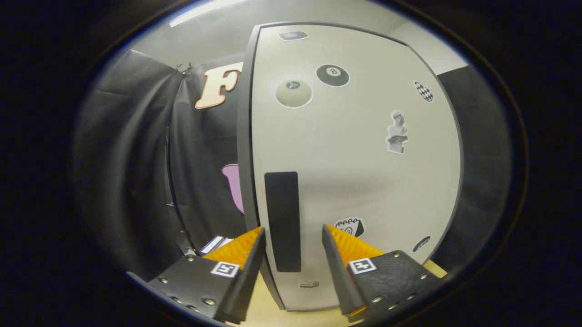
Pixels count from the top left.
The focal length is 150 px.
Question: Does the white cabinet door seen at <354, 172> lie beyond 15 in of the camera?
Answer: nope

Question: How far off is pixel <219, 106> from whoever took this picture? Tell me briefly.
Answer: Close to 23.6 in.

Question: Guess how far pixel <203, 191> is from the lens. Tell me briefly.
Answer: It's roughly 24.2 in from the lens.

Question: Compute the norm of the vector from pixel <390, 166> to the white cabinet door seen at <354, 172>. Tell me briefly.
Answer: Around 2.1 in.

Question: Where along the depth axis is pixel <256, 83>, counting from the camera? Tell me briefly.
Answer: 6.1 in or so.

